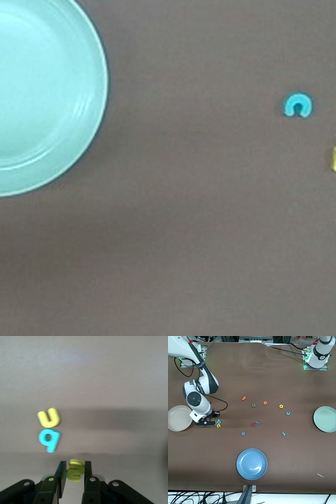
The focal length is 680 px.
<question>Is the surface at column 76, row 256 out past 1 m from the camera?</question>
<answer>No.</answer>
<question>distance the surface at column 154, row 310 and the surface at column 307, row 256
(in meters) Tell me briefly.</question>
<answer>roughly 0.156 m</answer>
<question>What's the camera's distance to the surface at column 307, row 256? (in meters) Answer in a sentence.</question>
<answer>It's 0.687 m away.</answer>
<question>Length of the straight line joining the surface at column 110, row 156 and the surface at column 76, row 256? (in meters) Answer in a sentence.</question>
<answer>I get 0.100 m.</answer>
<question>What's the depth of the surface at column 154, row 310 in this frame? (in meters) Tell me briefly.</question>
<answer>Maybe 0.666 m.</answer>
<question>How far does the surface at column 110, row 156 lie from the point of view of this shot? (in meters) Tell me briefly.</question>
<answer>Approximately 0.616 m.</answer>
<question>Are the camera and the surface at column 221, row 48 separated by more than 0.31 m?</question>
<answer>Yes.</answer>
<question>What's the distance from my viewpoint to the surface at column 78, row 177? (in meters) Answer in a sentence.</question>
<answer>It's roughly 0.614 m from the lens.</answer>
